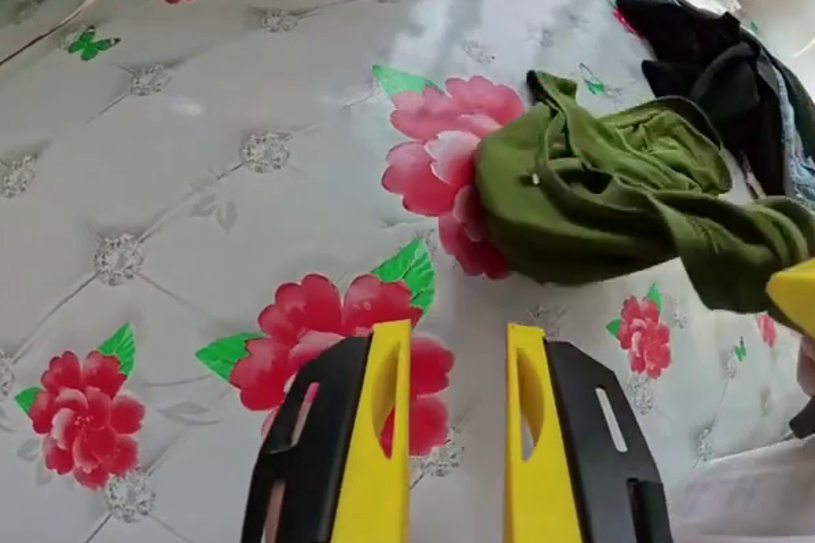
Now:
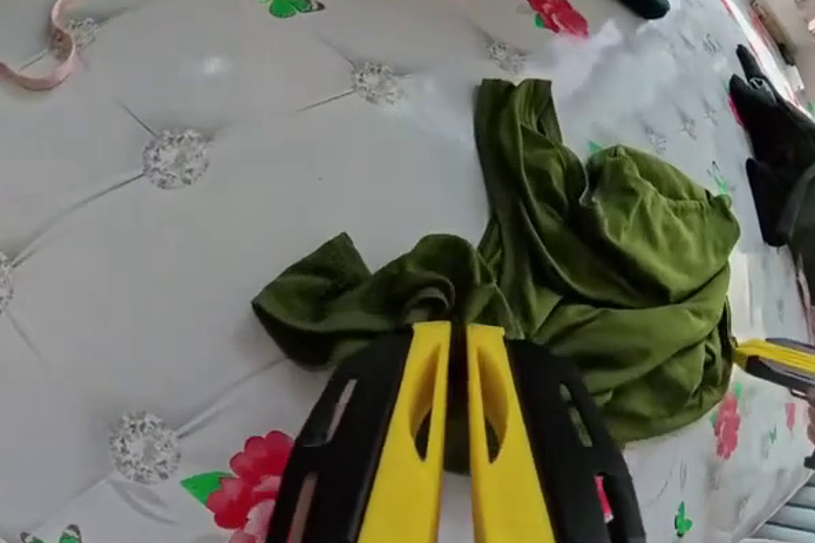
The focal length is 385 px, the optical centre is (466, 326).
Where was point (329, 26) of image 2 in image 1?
[121, 52]
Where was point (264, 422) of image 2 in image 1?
[59, 347]
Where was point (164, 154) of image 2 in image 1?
[11, 176]
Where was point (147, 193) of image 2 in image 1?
[2, 204]
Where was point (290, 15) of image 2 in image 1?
[94, 56]
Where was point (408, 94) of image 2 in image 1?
[173, 80]
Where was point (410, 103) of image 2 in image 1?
[175, 85]
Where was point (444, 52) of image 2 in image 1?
[214, 37]
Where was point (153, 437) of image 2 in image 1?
out of view
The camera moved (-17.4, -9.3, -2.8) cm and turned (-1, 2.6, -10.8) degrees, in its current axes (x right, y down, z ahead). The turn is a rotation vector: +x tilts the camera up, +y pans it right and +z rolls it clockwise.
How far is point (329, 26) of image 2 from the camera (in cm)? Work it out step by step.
In image 1: (121, 52)
Lens distortion: too large to triangulate
Depth ≈ 21.9 cm
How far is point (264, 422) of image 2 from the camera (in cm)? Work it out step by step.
In image 1: (59, 347)
Lens distortion: too large to triangulate
Depth ≈ 18.7 cm
